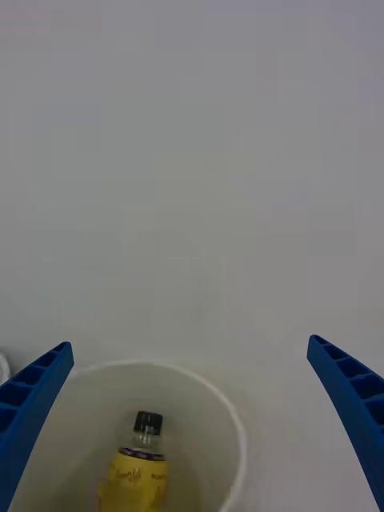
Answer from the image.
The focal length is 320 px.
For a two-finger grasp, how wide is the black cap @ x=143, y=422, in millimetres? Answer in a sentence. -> The breadth of the black cap @ x=143, y=422 is about 21 millimetres.
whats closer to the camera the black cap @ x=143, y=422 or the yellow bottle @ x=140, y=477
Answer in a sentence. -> Of the black cap @ x=143, y=422 and the yellow bottle @ x=140, y=477, nearest the camera position is the yellow bottle.
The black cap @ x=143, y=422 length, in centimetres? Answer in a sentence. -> Measured along its longest side, the black cap @ x=143, y=422 is about 3.0 centimetres.
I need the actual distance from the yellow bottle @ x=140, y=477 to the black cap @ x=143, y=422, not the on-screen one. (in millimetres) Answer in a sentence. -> The yellow bottle @ x=140, y=477 and the black cap @ x=143, y=422 sit about 61 millimetres from each other.
